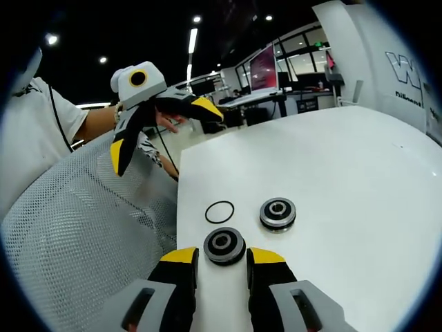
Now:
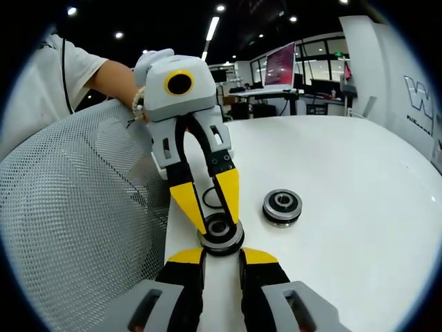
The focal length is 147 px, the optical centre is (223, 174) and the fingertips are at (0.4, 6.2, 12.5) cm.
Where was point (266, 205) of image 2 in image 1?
[262, 215]
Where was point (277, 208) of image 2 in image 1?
[273, 217]
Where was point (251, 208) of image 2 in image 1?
[250, 219]
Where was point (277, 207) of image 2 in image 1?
[273, 215]
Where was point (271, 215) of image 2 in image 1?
[267, 224]
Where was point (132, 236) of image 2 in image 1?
[147, 258]
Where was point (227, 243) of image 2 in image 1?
[230, 254]
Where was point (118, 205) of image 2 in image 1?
[130, 232]
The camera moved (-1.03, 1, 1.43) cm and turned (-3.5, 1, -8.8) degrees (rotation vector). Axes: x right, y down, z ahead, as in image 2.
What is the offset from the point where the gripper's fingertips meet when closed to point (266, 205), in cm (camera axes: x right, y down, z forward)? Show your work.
Match in image 1: (262, 215)
Lens distortion: small
Corrected for the turn = (262, 215) rotated by (3.5, -1, 8.8) degrees = (253, 211)
Shift in x = 253 - 266 = -13 px
Pixels from centre = 253 - 223 = 30 px
Depth = (focal length * move right - pixels from centre * move ahead) / shift = (147 * (-1.03) - 30 * 1.43) / (-13) = (-151.41 - 42.9) / (-13) = -194.31 / (-13) = 14.9 cm
Right of the camera ≈ 4.7 cm
Down from the camera ≈ 3.3 cm
From the fingertips = (right, down, depth) - fingertips = (4.7, 3.3, 14.9) - (0.4, 6.2, 12.5) = (4.3, -2.9, 2.4) cm
Between the fingers? no
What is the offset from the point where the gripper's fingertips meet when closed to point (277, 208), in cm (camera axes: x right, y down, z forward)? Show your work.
Match in image 1: (273, 217)
Lens distortion: too large to triangulate
Estimated depth ≈ 13.5 cm
Right of the camera ≈ 5.4 cm
Down from the camera ≈ 3.3 cm
From the fingertips = (right, down, depth) - fingertips = (5.4, 3.3, 13.5) - (0.4, 6.2, 12.5) = (5.0, -2.9, 1.0) cm
Between the fingers? no
